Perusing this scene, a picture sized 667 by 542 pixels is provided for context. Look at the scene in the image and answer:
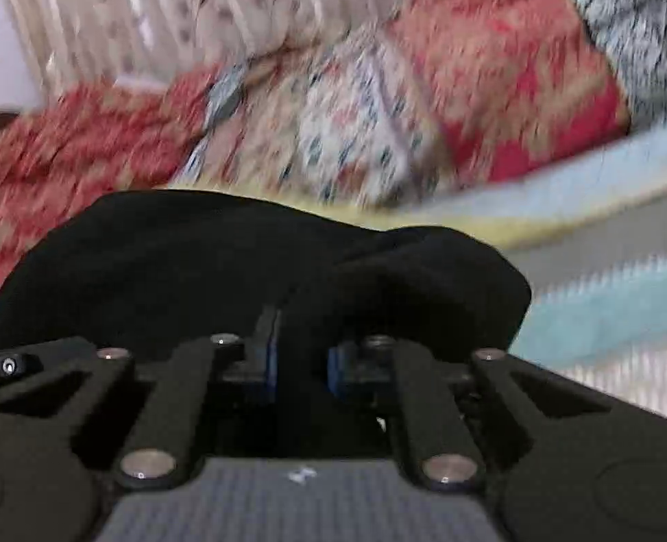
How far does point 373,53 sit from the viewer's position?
2.371 feet

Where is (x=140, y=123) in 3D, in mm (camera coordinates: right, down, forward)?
(-401, -301, 983)

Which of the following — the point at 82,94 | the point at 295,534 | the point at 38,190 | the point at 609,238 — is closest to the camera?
the point at 295,534

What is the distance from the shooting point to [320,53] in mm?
821

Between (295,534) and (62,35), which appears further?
(62,35)

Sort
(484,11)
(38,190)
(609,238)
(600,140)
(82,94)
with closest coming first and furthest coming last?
(609,238), (600,140), (484,11), (38,190), (82,94)

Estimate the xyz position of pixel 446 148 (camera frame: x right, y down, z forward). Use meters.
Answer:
(0.126, -0.132, 0.544)

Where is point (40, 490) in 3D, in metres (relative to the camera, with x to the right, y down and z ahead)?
(-0.033, 0.027, 0.049)

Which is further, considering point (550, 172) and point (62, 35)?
point (62, 35)

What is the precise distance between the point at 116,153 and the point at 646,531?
1057mm

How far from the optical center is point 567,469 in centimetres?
5.7

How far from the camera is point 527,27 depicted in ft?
1.695

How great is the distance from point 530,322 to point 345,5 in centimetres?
96.4

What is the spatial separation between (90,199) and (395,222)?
62.5 centimetres

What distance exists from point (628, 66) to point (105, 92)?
1.076m

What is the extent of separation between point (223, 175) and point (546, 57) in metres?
0.445

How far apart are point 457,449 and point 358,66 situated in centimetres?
71.4

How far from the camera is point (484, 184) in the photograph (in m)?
0.551

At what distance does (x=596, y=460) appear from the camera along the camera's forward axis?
5.8 cm

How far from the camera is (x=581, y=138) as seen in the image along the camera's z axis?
508 millimetres

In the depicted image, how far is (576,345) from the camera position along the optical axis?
0.327 meters

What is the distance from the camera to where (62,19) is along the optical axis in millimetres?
1191

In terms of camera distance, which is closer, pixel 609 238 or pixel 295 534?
pixel 295 534
